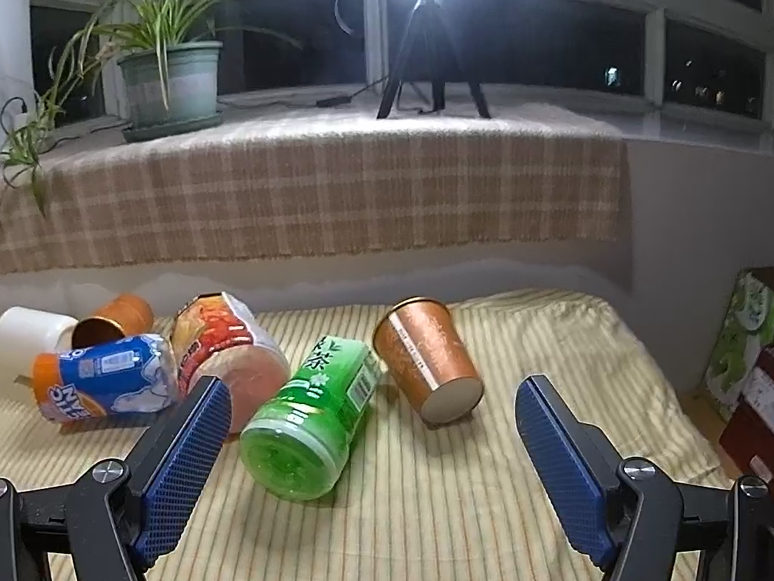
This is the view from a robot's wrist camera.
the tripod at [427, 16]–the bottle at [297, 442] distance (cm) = 45.4
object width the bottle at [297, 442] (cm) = 5.6
